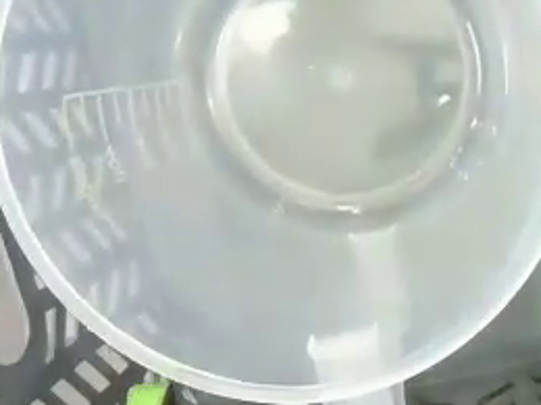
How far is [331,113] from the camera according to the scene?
0.673ft

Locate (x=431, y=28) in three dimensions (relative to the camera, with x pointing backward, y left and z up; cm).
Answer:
(-19.3, -4.3, 4.6)

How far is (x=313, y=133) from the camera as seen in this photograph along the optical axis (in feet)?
0.681

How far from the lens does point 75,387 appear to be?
0.190 metres

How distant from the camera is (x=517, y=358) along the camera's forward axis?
8.80 inches

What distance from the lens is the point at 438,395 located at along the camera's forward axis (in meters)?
0.224

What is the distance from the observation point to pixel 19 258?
18.1 cm

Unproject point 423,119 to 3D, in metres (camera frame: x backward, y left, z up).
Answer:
(-0.200, -0.041, 0.022)

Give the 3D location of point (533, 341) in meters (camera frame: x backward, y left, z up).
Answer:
(-0.221, -0.081, -0.044)

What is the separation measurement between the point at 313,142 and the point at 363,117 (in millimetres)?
16

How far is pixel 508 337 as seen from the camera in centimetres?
22.3

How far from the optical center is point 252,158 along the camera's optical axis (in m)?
0.212

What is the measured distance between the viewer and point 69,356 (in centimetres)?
19.2
